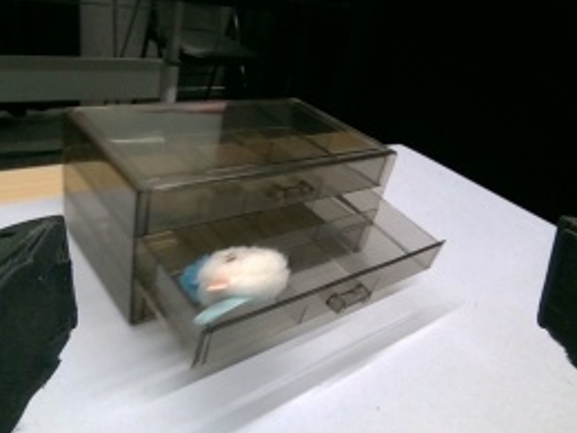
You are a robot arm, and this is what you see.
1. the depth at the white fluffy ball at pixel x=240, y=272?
26.6 centimetres.
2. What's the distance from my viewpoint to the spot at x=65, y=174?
36.4 centimetres.
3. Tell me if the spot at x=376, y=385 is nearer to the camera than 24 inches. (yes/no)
Yes.
